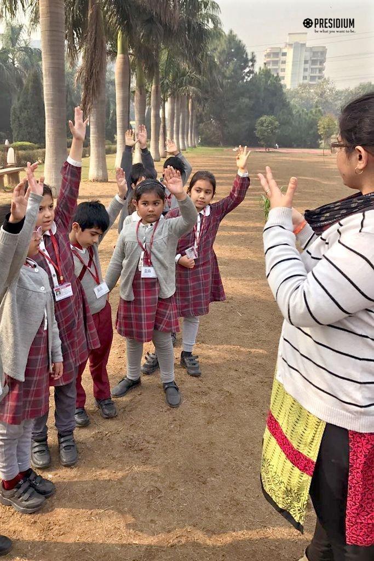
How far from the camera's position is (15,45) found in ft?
153

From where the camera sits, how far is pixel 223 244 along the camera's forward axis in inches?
331

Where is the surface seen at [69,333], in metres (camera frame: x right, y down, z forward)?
(-0.68, 0.31, 2.59)

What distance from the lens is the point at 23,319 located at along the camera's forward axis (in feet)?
7.29

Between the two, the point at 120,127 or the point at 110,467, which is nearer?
the point at 110,467

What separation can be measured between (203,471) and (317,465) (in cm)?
139

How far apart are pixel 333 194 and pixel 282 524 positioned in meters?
14.5

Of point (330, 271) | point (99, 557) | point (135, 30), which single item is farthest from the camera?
point (135, 30)

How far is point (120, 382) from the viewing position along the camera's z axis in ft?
11.5

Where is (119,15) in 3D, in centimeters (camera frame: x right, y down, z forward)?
(-207, -809, 1363)

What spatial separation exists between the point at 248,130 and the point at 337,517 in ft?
213

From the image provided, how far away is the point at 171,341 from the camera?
333 cm

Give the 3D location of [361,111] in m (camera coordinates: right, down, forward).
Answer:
(0.51, -0.49, 1.30)

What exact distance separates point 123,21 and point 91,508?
14798 mm

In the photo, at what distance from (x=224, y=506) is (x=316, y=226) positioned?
1678mm

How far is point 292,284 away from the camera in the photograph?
1301mm

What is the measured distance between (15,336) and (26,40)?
53994mm

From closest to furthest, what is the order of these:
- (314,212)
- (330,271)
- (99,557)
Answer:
(330,271)
(314,212)
(99,557)

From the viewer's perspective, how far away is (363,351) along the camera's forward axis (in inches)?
51.6

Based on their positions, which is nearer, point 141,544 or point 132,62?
point 141,544

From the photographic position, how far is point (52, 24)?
9.55 m

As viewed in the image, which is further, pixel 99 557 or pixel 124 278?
pixel 124 278

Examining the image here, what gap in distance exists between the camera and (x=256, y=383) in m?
3.74
